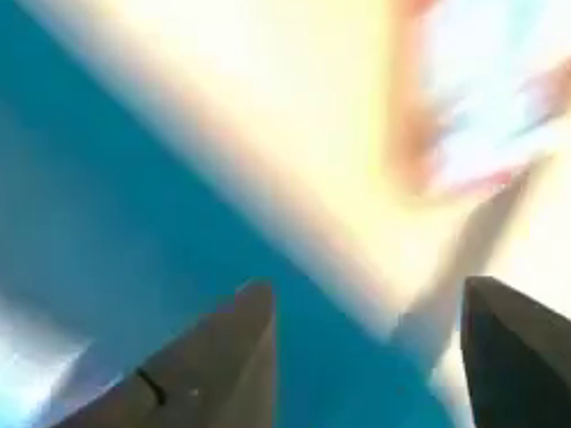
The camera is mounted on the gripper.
<question>Which one's further back, the spot at <93, 362> or the spot at <288, 178>?</question>
<answer>The spot at <288, 178></answer>
<question>How far apart are the spot at <288, 295> and the spot at <187, 314> in real space, point to point? Give it in centimetres.</question>
<answer>3.9cm</answer>
<question>Let me know whether the spot at <162, 401> is farther from the camera than 4cm. Return a boolean.</question>
<answer>True</answer>
<question>Depth to the spot at <288, 295>, please. Give it in centimetres.</question>
<answer>27.0cm</answer>
<question>How distant is the spot at <549, 208> from the spot at <240, 164>? Give it in centimetres.</question>
<answer>16.3cm</answer>
<question>From the camera, how far is the spot at <187, 314>? Give it in centimetres.</question>
<answer>25.2cm</answer>
<question>Report the depth value at the spot at <240, 164>. Give it in centimetres.</question>
<answer>27.4cm</answer>
<question>How far is the spot at <549, 208> from where the picture was taken? Give it in centimetres.</question>
<answer>35.3cm</answer>
